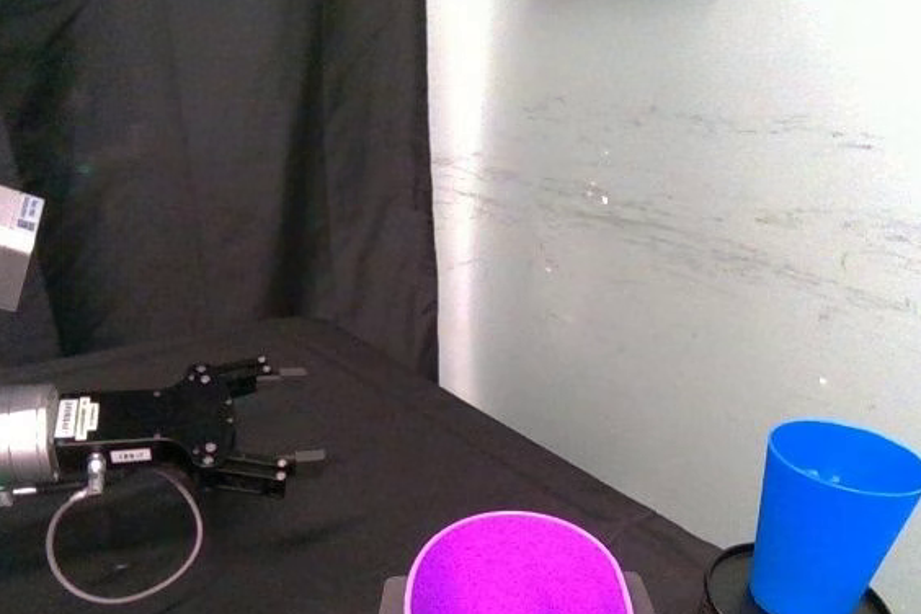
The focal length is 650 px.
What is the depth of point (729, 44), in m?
0.664
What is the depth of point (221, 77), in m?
0.747
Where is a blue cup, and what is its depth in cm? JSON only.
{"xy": [832, 562], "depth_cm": 26.6}
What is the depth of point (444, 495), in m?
0.536
